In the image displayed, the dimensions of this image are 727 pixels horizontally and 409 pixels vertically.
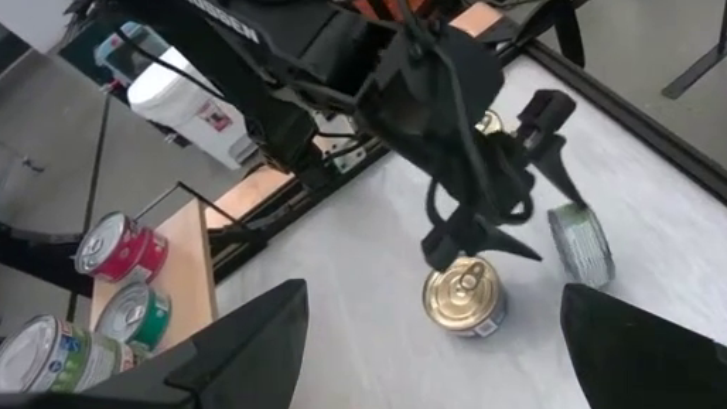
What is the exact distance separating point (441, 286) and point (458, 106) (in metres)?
0.251

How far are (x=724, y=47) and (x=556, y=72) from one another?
3.994 ft

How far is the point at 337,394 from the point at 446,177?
31.6 cm

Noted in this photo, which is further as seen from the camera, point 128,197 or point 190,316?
point 128,197

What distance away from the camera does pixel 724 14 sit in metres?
1.323

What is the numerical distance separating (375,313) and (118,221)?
337 mm

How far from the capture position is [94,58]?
2466 millimetres

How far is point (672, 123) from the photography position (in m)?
1.365

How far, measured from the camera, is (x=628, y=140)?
503mm

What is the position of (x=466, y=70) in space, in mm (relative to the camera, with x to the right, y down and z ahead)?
(66, -86, 293)

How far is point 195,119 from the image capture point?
2322 millimetres

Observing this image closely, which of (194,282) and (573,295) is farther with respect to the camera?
(194,282)

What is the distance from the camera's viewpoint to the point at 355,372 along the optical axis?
540 millimetres

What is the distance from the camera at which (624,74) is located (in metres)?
1.555

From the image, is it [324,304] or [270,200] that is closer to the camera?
[324,304]

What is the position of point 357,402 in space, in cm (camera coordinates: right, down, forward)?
(-0.7, 22.7, 51.7)

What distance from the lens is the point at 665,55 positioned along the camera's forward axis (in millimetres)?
1506

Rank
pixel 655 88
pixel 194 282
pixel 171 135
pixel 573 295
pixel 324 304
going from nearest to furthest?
1. pixel 573 295
2. pixel 194 282
3. pixel 324 304
4. pixel 655 88
5. pixel 171 135

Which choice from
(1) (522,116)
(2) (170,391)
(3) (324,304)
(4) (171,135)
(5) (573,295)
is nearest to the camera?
(2) (170,391)

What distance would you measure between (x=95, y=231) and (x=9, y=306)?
326.5 cm

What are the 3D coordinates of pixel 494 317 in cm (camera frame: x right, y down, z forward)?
(13.3, 11.5, 45.3)

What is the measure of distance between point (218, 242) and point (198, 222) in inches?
4.96

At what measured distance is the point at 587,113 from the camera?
0.555 meters
